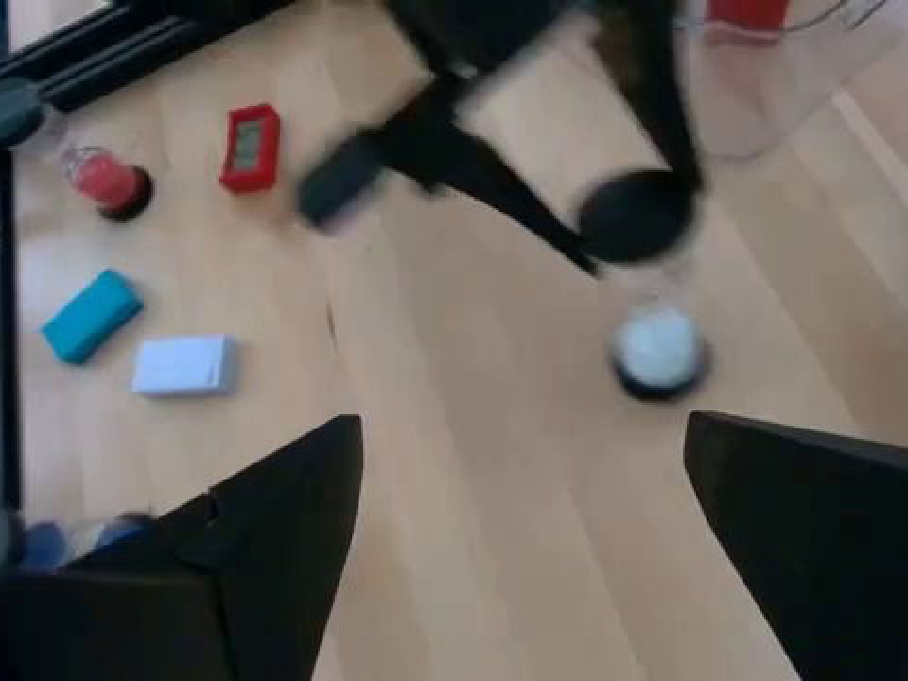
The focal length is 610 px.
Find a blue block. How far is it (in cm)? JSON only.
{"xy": [104, 305], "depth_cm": 40.9}
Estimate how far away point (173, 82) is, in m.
0.493
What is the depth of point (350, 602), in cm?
31.9
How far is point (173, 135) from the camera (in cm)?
47.1
